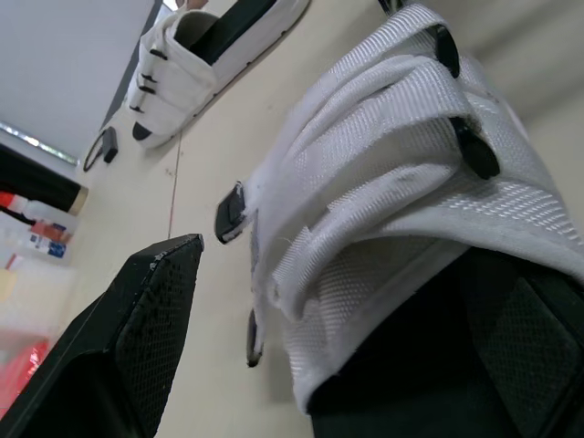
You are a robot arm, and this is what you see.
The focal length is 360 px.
The straps at x=401, y=172 is how far from the camera? Round it. Reply in plain English.
Answer:
Depth: 7cm.
How far from pixel x=57, y=252 is pixel x=448, y=111? Round it. Reply in plain English.
Answer:
Somewhere around 52cm.
From the camera, how far is pixel x=450, y=189? Round it. Reply in plain English.
Answer:
Maybe 7cm.
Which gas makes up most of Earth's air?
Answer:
Nitrogen makes up most of Earth's air.
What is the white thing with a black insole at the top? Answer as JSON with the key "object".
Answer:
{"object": "sandal"}
For this image, determine the depth of pixel x=109, y=353. Round it. Reply in plain English.
Answer:
The depth is 5cm.
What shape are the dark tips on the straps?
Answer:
Roughly rectangular with rounded corners
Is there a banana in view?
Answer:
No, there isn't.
